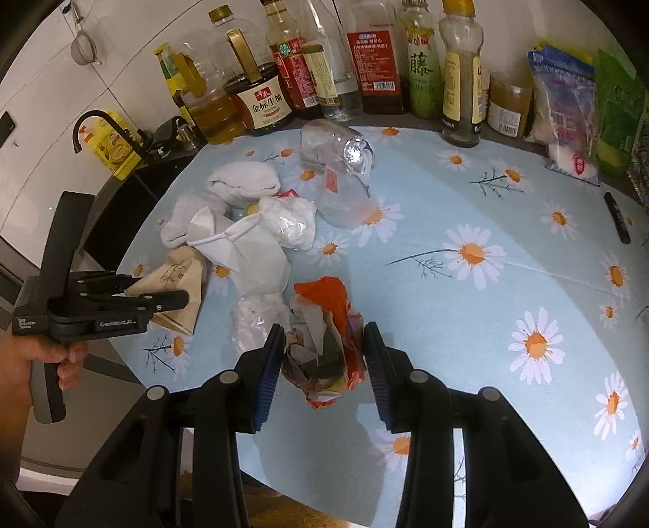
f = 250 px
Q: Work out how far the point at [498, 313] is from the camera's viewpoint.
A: The depth is 15.6 centimetres.
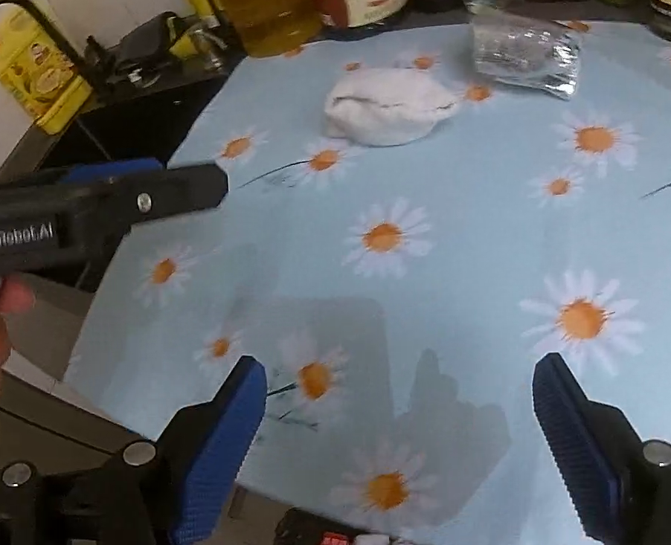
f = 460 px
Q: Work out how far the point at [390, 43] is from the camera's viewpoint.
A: The depth is 41.1 centimetres.
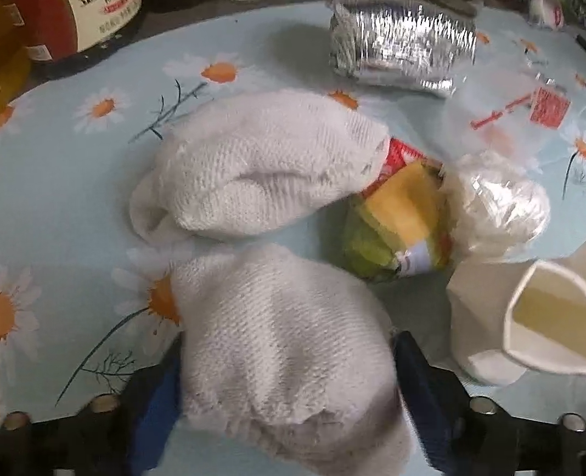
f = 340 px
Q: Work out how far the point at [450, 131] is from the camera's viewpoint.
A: The depth is 17.0 centimetres.
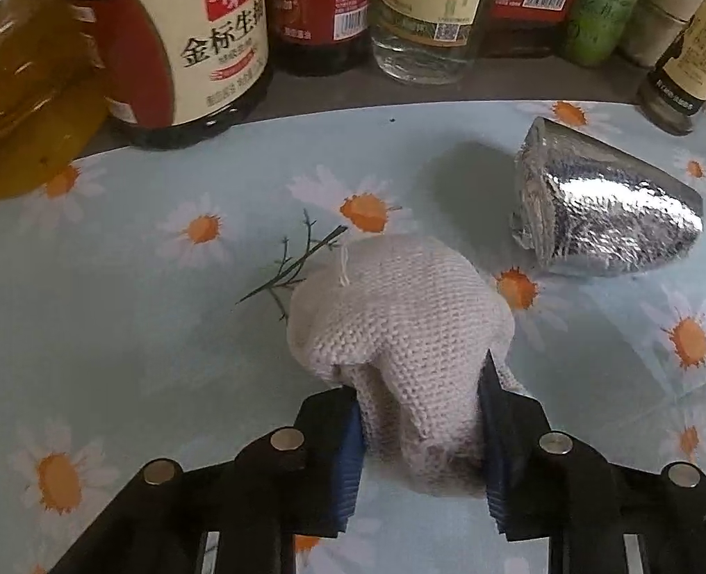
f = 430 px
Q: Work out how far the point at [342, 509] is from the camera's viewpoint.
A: The depth is 7.4 centimetres.
